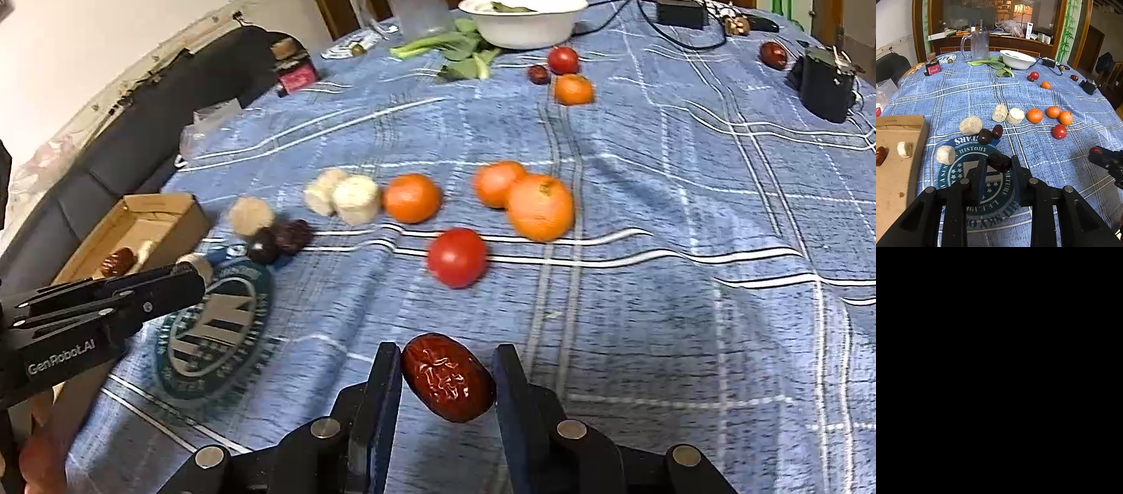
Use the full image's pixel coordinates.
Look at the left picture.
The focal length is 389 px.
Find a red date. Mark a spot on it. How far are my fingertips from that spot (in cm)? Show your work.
Where the fingertips would meet: pixel (445, 360), depth: about 12.9 cm
Red date: pixel (447, 377), depth: about 10.9 cm
Forward = object depth - fingertip depth = 10.9 - 12.9 = -2.0 cm
Right of the fingertips: about 0.0 cm
Down from the fingertips: about 0.0 cm
Total distance = sqrt(forward^2 + right^2 + down^2) = sqrt((-2.0)^2 + 0.0^2 + 0.0^2) = 2.0 cm
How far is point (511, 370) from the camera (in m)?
0.099
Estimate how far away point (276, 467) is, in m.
0.061
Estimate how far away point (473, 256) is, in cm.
19.0
